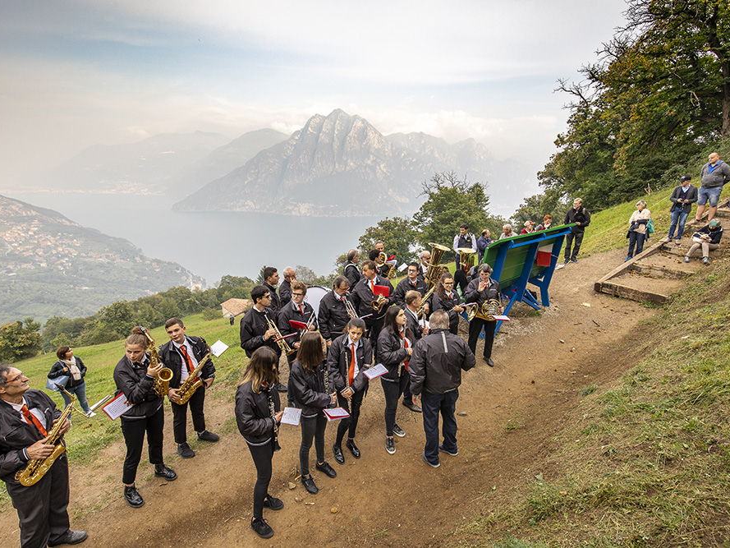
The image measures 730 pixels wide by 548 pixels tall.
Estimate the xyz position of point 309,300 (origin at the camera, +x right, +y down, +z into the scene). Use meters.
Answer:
(-1.29, 0.61, 7.84)

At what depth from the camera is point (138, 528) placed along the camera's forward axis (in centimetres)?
430

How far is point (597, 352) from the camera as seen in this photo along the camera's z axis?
7411mm

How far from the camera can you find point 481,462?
4.89m

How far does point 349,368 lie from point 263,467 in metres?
1.64

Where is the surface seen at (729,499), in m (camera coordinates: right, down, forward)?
(2.76, 1.71, 2.54)

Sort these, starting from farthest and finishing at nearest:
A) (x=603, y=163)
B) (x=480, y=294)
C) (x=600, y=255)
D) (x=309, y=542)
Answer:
1. (x=603, y=163)
2. (x=600, y=255)
3. (x=480, y=294)
4. (x=309, y=542)

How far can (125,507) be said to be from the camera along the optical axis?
4623mm

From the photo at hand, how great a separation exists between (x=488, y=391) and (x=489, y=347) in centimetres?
107

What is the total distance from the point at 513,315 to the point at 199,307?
82.1 meters

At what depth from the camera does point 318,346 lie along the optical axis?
4.15m

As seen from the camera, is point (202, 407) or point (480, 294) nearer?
point (202, 407)

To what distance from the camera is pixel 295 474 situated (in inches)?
198

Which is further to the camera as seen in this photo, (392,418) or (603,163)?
(603,163)

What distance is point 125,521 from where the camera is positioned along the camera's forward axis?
4.40 meters

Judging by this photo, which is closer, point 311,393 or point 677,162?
point 311,393

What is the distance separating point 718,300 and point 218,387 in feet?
33.7

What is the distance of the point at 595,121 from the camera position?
25655 mm

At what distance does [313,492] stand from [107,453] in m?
3.94

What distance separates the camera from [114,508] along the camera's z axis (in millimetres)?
4608

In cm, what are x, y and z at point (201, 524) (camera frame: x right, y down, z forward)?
(-210, 322, 434)

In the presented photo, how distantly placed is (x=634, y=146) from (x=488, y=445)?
23.6 metres

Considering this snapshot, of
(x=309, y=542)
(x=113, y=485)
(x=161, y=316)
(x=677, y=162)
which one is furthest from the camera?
(x=161, y=316)
